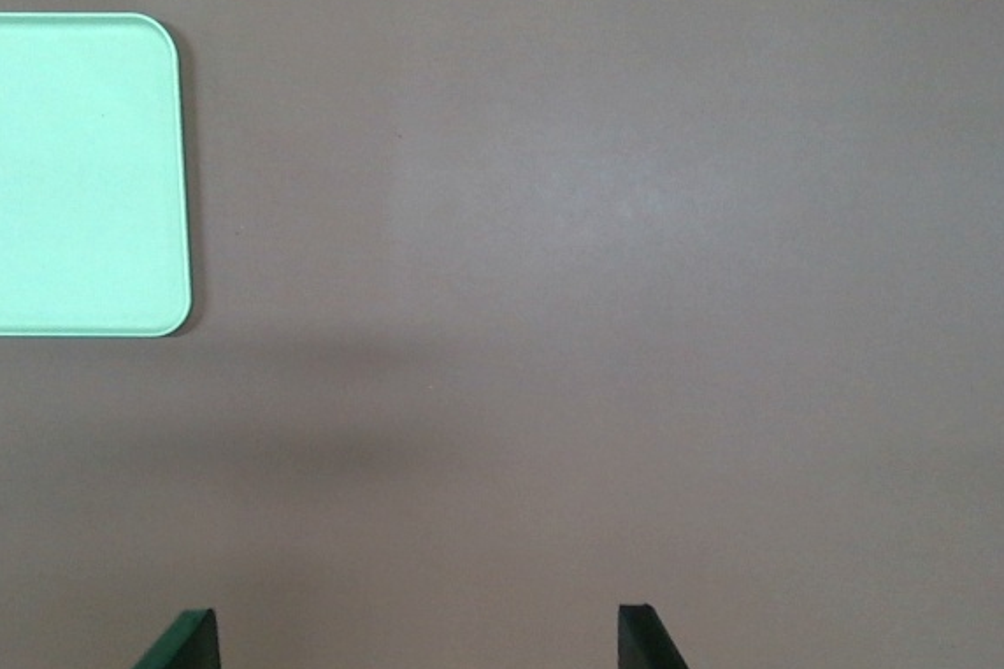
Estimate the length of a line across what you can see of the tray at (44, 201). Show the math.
Actual span ≈ 26.6 cm
Edge pixels: (44, 14), (44, 334)
Apparent span = 334 − 14 = 320 px
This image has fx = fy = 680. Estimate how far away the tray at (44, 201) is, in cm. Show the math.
Distance = focal length × actual span ÷ apparent span = 680 × 26.6 ÷ 320 = 56.5 cm
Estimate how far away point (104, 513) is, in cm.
62.3
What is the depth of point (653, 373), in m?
0.591
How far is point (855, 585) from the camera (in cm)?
61.6
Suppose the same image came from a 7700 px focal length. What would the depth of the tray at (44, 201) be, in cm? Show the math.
Distance = focal length × actual span ÷ apparent span = 7700 × 26.6 ÷ 320 = 640.1 cm
